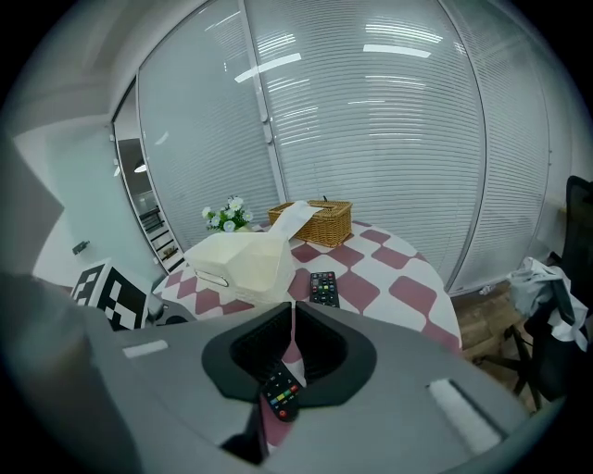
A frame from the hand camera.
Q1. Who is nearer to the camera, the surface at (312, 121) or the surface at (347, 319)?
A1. The surface at (347, 319) is the nearer one.

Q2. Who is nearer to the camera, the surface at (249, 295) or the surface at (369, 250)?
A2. The surface at (249, 295) is the nearer one.

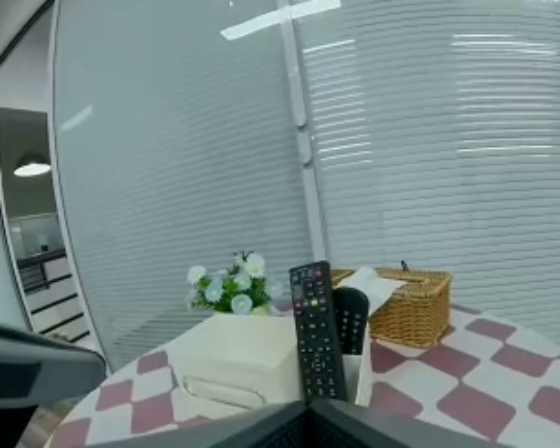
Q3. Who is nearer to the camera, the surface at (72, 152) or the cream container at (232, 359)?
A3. The cream container at (232, 359) is the nearer one.

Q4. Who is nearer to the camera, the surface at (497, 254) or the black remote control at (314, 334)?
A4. The black remote control at (314, 334) is the nearer one.

